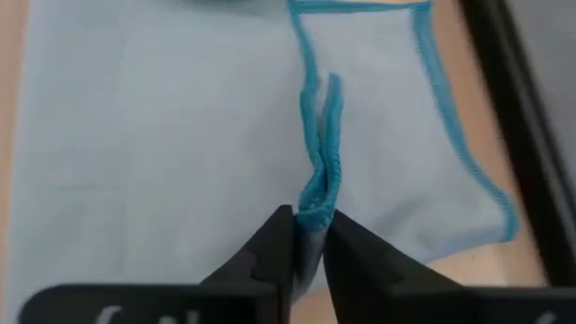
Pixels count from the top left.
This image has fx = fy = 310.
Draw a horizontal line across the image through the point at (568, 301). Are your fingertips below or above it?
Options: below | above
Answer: above
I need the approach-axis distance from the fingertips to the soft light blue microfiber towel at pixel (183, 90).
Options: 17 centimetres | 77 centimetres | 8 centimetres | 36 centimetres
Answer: 8 centimetres
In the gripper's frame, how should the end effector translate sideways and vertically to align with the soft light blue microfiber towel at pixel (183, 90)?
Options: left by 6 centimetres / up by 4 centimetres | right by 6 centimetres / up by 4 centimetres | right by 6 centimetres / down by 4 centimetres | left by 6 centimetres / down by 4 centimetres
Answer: left by 6 centimetres / up by 4 centimetres
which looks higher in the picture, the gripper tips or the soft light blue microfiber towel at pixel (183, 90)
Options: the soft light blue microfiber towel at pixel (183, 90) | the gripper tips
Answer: the soft light blue microfiber towel at pixel (183, 90)
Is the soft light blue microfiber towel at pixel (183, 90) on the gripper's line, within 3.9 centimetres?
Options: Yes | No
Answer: No
